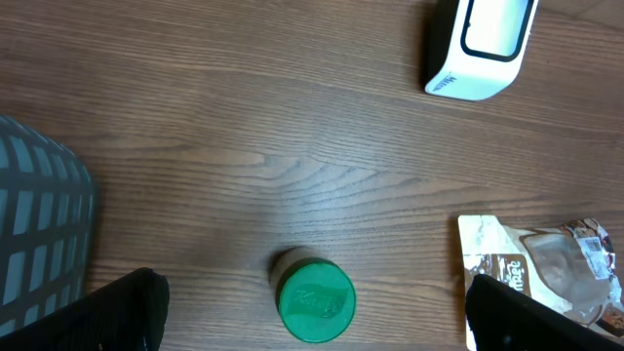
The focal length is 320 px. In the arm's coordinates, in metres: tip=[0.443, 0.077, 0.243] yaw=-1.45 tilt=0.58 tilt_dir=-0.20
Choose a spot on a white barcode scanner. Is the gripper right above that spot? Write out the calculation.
White barcode scanner: at (480, 30)
Spot straight below the gripper: (264, 229)
Gap right in the picture ≈ 0.212 m
Gap up in the picture ≈ 0.208 m
Picture right, in the arm's axes = (cos(yaw), sin(yaw)) = (cos(-1.45), sin(-1.45)) = (0.121, -0.993)
Picture up, in the arm's axes = (-sin(yaw), cos(yaw)) = (0.993, 0.121)
Move = gap right × picture right + gap up × picture up = 0.212 × (0.121, -0.993) + 0.208 × (0.993, 0.121) = (0.232, -0.185) m
Target = tip + move = (0.443, 0.077) + (0.232, -0.185) = (0.675, -0.108) m
Distance to move = √(0.232² + (-0.185)²) = 0.297 m
Lined up (within 0.02 m)? 0.297 ≥ 0.02, so no
